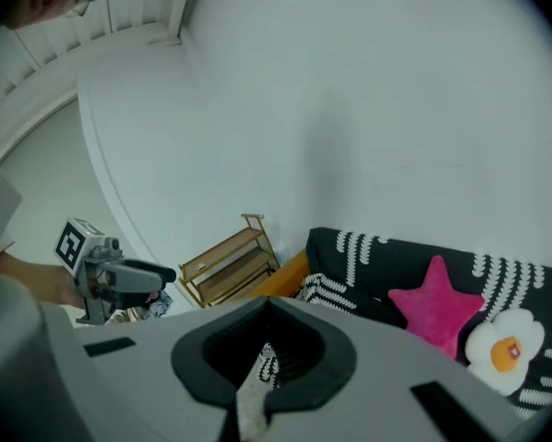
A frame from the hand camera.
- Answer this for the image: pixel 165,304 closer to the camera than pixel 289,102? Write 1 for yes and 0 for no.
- 0
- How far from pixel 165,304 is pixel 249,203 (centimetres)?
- 122.6cm
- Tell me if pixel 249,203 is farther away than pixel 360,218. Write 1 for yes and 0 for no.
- 1
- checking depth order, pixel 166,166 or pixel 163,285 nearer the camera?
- pixel 163,285
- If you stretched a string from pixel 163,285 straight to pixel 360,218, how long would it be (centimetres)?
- 72.9cm
